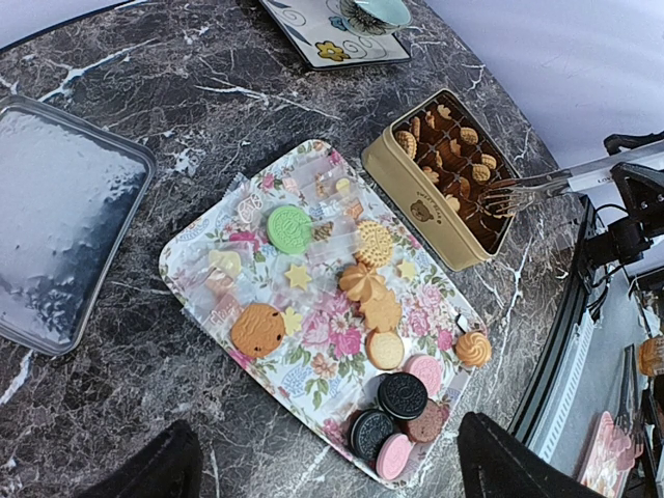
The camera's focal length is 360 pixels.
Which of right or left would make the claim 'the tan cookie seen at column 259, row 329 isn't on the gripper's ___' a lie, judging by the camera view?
left
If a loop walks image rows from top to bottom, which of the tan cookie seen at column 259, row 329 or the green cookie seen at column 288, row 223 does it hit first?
the green cookie
